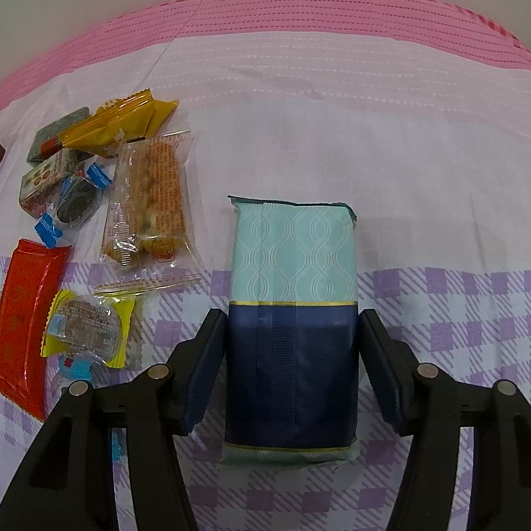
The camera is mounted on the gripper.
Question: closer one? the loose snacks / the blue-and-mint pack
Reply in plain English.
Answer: I'd say the blue-and-mint pack.

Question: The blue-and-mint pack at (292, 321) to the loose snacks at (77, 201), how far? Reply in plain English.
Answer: The distance is about 5.7in.

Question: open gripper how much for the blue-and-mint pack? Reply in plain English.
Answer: 2.0in or so.

